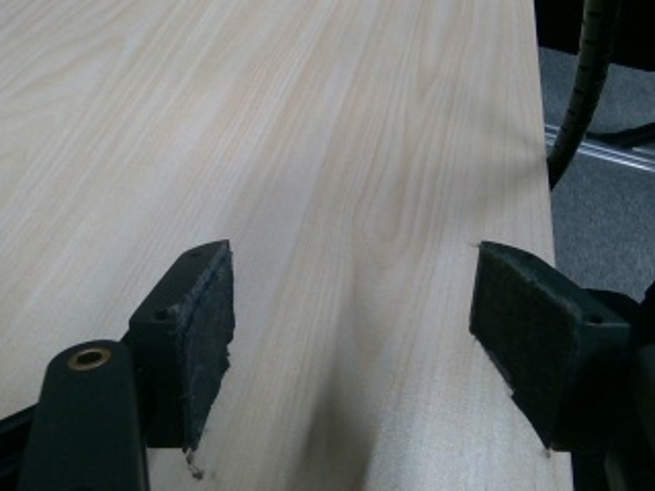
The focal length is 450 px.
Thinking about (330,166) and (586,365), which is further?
(330,166)

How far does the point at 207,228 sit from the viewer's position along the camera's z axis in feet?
0.579

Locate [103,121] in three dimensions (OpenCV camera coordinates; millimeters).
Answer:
(-105, -58, 204)

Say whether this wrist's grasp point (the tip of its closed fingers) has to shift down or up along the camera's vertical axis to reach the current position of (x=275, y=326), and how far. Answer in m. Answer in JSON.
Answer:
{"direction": "down", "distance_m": 0.021}

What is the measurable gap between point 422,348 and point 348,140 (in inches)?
4.22

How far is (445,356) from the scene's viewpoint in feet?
0.516

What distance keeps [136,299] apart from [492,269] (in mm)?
120

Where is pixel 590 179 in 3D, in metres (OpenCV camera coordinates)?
(0.755, -0.191, 1.290)

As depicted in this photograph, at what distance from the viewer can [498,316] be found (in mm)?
96

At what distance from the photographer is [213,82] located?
229mm

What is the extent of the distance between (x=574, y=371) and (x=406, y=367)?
0.277 ft

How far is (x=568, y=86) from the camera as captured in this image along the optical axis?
1.564m

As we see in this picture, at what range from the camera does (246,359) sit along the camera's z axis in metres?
0.148

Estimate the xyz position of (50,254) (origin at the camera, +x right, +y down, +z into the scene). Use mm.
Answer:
(-103, 3, 161)

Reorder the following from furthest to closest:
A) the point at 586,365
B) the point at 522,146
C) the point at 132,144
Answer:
the point at 522,146 → the point at 132,144 → the point at 586,365

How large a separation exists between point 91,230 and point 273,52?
0.145 meters

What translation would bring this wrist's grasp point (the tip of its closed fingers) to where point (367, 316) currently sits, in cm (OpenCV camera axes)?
(0.8, 1.8, 4.9)

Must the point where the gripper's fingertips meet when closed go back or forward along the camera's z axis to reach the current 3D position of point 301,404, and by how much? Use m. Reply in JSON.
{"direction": "forward", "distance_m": 0.028}

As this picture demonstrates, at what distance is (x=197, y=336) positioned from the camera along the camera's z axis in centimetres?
7.5

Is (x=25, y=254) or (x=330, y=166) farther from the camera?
(x=330, y=166)

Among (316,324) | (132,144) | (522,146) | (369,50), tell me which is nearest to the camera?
(316,324)

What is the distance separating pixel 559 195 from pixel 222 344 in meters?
1.331

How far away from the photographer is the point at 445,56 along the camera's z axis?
0.879ft

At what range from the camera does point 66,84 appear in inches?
8.47

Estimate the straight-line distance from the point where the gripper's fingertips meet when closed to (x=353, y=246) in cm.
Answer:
6.7

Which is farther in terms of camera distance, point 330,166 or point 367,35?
point 367,35

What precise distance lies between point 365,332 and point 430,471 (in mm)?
48
